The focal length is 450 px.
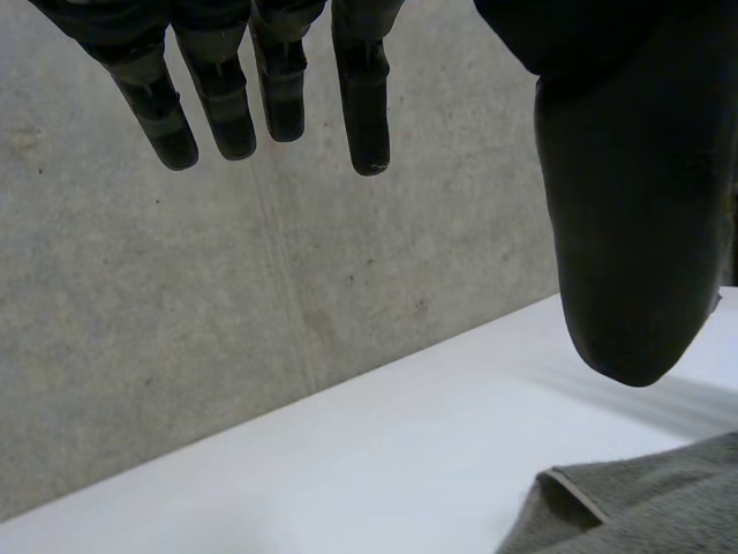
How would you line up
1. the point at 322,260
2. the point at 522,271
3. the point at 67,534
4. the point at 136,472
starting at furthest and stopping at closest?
the point at 522,271, the point at 322,260, the point at 136,472, the point at 67,534

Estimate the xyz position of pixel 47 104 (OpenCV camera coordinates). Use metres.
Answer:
(-0.351, -0.192, 0.489)

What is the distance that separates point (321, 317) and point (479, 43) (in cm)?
52.7

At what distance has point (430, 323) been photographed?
2.484 feet

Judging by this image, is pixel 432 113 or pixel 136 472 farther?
pixel 432 113

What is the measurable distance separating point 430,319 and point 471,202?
0.21m

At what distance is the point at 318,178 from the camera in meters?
0.65

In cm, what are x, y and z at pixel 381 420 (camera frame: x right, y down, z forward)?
(1.4, 18.2, 58.8)

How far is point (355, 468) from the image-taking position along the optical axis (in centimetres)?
51.2

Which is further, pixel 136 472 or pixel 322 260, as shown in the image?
pixel 322 260

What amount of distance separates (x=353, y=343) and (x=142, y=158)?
0.38m

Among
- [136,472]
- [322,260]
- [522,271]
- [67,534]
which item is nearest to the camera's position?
[67,534]

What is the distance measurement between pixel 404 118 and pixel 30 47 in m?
0.47

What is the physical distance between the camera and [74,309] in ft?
1.70

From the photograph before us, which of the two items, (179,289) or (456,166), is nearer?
(179,289)

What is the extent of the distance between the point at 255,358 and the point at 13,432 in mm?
275

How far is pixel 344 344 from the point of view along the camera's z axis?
68.5cm

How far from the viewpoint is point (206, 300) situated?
1.924 ft

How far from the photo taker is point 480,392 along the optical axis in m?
0.61

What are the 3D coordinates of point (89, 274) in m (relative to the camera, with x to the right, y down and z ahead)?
(-0.326, -0.008, 0.521)

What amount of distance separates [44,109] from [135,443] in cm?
40.0

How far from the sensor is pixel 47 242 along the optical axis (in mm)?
500

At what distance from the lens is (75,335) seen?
0.52m
